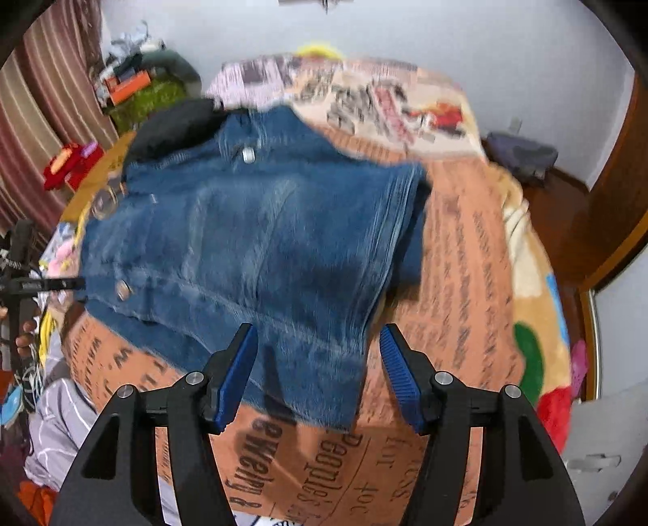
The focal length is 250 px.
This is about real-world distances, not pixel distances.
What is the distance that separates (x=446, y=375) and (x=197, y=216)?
181 mm

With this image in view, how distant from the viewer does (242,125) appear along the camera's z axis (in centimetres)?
34.1

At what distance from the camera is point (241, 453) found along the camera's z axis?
0.394 feet

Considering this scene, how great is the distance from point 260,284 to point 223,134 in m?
0.31

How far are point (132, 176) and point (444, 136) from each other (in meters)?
0.61

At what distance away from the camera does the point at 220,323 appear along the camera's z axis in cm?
15.4

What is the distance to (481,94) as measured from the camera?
938 mm

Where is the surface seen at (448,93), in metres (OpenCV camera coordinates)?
(0.364, -0.478, 0.488)

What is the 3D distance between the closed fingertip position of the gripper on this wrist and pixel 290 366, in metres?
0.03

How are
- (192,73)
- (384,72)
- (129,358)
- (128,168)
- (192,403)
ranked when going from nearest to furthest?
(192,403) < (129,358) < (128,168) < (384,72) < (192,73)

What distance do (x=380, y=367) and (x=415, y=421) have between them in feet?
0.24

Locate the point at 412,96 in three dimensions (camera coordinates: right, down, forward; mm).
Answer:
(243, -432, 484)

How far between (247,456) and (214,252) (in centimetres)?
13.7

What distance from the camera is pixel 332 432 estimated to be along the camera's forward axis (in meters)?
0.12

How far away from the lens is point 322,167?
0.28 m

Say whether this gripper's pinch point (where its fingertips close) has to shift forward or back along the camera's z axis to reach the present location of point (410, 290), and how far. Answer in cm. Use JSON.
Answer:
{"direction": "forward", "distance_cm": 3.4}

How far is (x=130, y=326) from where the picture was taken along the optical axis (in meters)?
0.17

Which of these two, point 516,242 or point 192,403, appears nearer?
point 192,403

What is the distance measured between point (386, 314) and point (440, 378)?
8.4 cm

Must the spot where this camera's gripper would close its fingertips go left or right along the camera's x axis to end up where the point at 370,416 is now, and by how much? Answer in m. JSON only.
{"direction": "right", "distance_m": 0.031}

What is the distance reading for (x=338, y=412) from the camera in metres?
0.12

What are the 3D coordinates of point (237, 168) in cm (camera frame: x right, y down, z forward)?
(-10.4, -13.2, 30.5)

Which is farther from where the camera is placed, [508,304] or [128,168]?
[128,168]

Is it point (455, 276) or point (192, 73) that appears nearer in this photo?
point (455, 276)

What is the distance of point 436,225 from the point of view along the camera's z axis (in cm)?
20.7

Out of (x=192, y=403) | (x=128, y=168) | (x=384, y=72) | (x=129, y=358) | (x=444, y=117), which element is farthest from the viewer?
(x=384, y=72)

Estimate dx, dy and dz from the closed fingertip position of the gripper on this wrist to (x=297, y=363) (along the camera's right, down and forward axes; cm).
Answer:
(-1.2, 1.9, 0.7)
